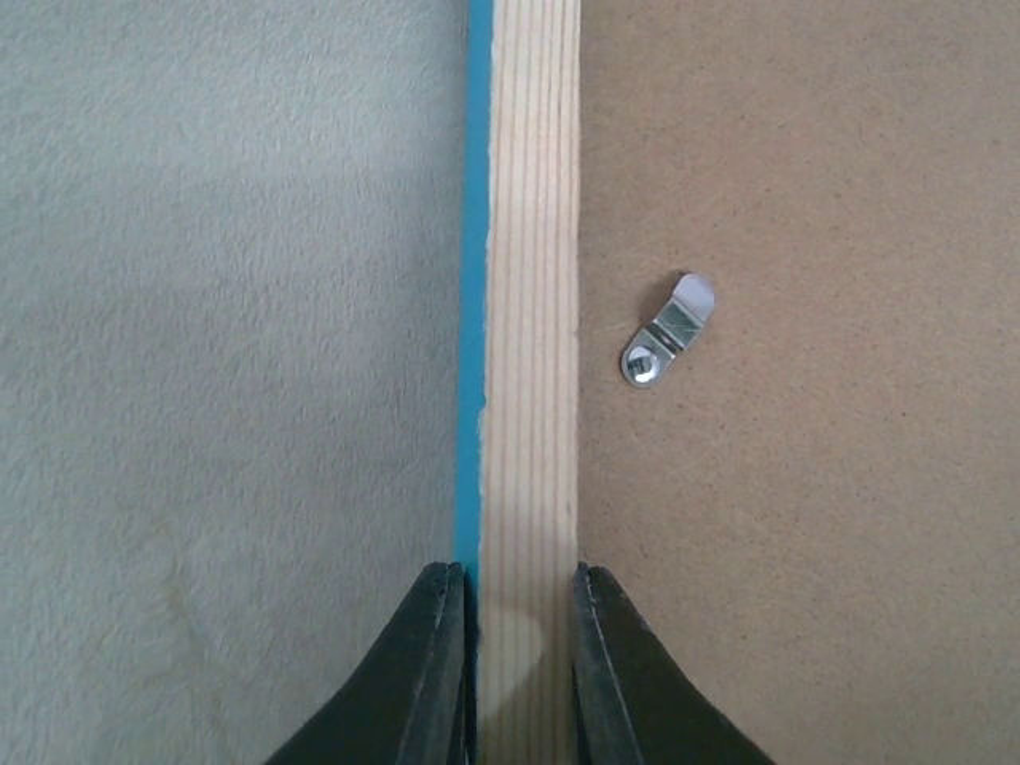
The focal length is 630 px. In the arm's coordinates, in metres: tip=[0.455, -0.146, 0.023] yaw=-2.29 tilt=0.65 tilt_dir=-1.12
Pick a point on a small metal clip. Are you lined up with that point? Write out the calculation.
Small metal clip: at (678, 325)
Spot straight below the gripper: (520, 604)
Offset right in the picture ≈ 0.029 m
Offset up in the picture ≈ 0.046 m
Picture right, in the arm's axes = (cos(yaw), sin(yaw)) = (cos(-2.29), sin(-2.29)) = (-0.659, -0.752)
Picture up, in the arm's axes = (-sin(yaw), cos(yaw)) = (0.752, -0.659)
Move = offset right × picture right + offset up × picture up = 0.029 × (-0.659, -0.752) + 0.046 × (0.752, -0.659) = (0.015, -0.052) m
Target = tip + move = (0.455, -0.146) + (0.015, -0.052) = (0.470, -0.198) m
Distance to move = √(0.015² + (-0.052)²) = 0.054 m
Lined up (within 0.02 m)? 0.054 ≥ 0.02, so no
